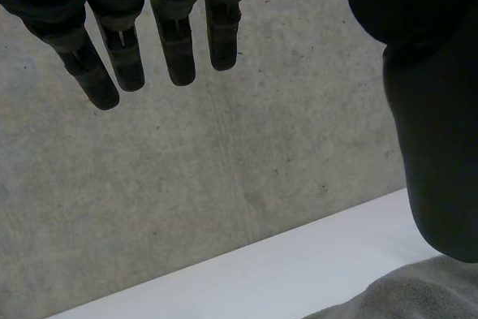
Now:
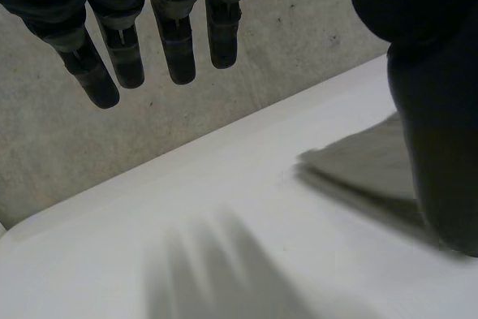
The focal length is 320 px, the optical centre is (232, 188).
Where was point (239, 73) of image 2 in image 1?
[237, 212]
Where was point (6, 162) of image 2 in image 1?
[14, 275]
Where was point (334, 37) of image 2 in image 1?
[323, 186]
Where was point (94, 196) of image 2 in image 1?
[89, 318]
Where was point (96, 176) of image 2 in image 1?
[94, 292]
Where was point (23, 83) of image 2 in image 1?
[45, 210]
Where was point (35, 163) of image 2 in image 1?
[40, 278]
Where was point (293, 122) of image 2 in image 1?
[278, 275]
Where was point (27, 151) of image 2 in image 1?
[36, 267]
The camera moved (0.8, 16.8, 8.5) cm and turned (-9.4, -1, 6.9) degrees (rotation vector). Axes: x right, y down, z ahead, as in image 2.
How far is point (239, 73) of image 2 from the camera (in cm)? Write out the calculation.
Match in image 1: (237, 212)
Lens distortion: small
Corrected for the turn = (237, 212) rotated by (9.4, 1, -6.9) degrees = (242, 158)
Disparity in y = 158 - 73 = 85 px
Pixels from centre = 158 - 188 = -30 px
Depth = (focal length * move down - pixels from centre * move ahead) / disparity = (320 * 16.8 - (-30) * 8.5) / 85 = (5376 - (-255)) / 85 = 5631 / 85 = 66.2 cm
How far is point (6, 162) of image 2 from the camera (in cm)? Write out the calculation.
Match in image 1: (14, 275)
Lens distortion: small
Corrected for the turn = (14, 275) rotated by (9.4, 1, -6.9) degrees = (38, 244)
Disparity in y = 244 - 162 = 82 px
Pixels from centre = 244 - 188 = 56 px
Depth = (focal length * move down - pixels from centre * move ahead) / disparity = (320 * 16.8 - 56 * 8.5) / 82 = (5376 - 476) / 82 = 4900 / 82 = 59.8 cm
